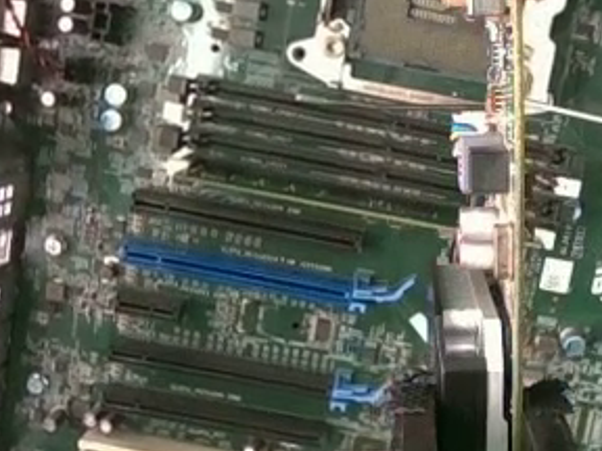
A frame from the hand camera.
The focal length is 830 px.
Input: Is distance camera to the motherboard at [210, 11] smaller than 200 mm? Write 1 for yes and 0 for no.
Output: 0
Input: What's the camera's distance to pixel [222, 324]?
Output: 343 mm
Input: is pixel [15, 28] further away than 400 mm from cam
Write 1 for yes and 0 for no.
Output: 0
